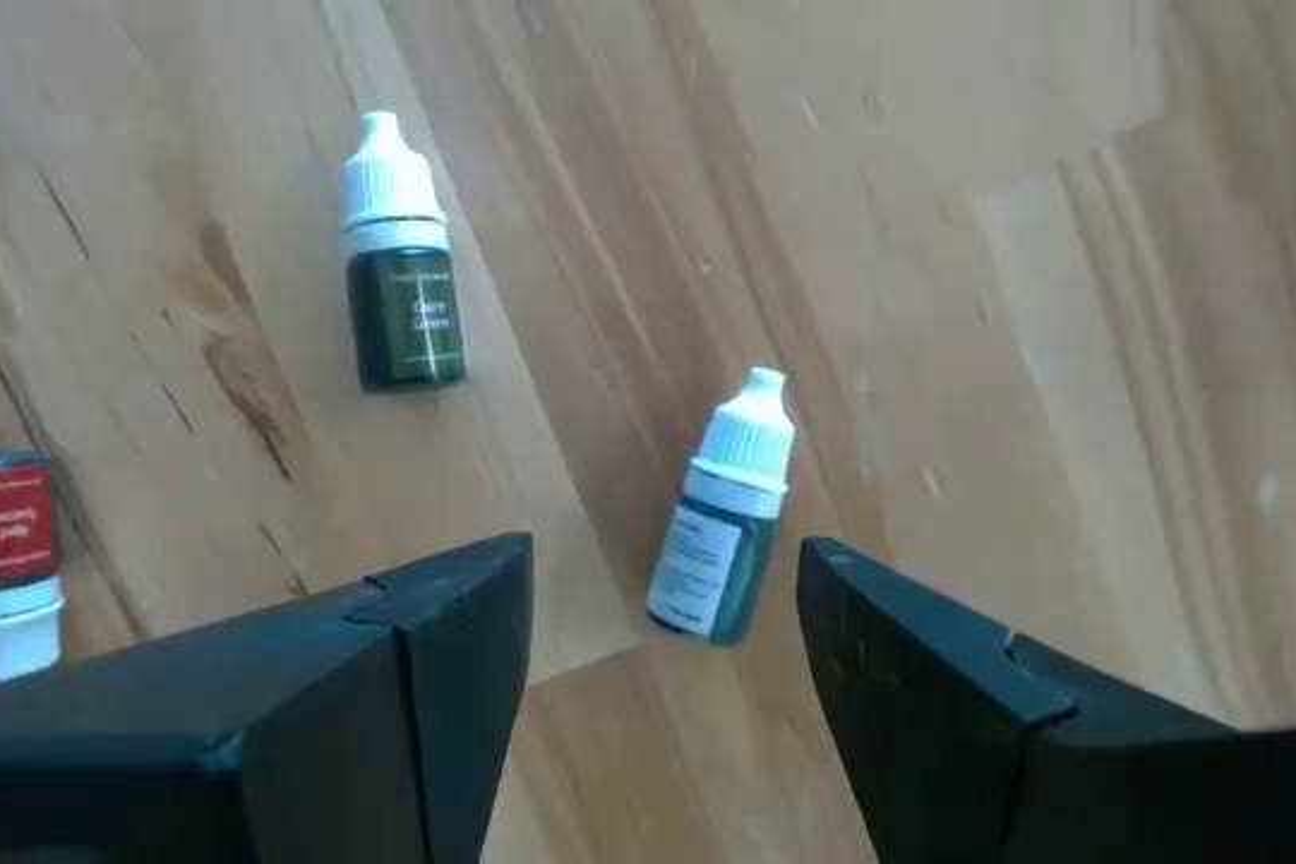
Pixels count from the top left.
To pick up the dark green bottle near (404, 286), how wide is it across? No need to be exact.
2 cm

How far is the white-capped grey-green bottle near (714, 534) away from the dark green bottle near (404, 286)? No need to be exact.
7 cm

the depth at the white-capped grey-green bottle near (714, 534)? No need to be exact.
13 cm

